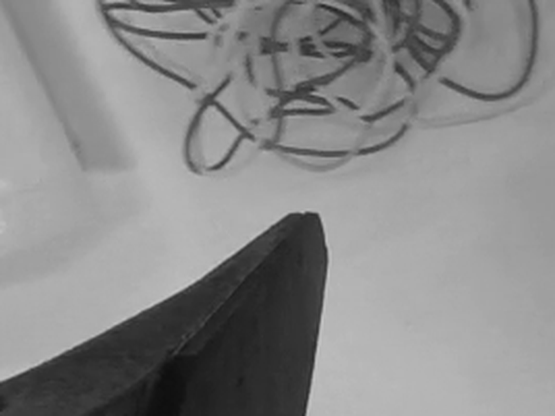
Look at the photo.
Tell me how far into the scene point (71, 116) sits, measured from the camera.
It's about 32.6 centimeters away.

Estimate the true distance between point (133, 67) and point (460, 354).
Looks like 13.9 centimeters.

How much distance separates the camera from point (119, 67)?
About 30.6 centimeters from the camera.

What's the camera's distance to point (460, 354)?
Maybe 28.2 centimeters.

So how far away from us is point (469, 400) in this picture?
28.9 centimeters or so.

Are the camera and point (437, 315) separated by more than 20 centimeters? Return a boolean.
True

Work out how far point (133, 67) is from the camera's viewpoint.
I'd say 30.2 centimeters.

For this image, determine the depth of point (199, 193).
Approximately 31.1 centimeters.

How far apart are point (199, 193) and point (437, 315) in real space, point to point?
It comes to 8.9 centimeters.

